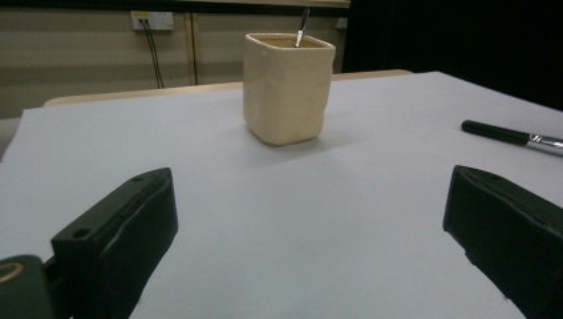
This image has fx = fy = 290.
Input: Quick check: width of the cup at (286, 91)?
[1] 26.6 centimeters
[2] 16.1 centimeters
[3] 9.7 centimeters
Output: 3
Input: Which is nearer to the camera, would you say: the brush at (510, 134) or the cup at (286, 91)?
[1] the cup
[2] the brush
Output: 1
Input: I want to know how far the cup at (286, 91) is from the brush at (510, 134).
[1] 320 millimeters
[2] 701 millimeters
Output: 1
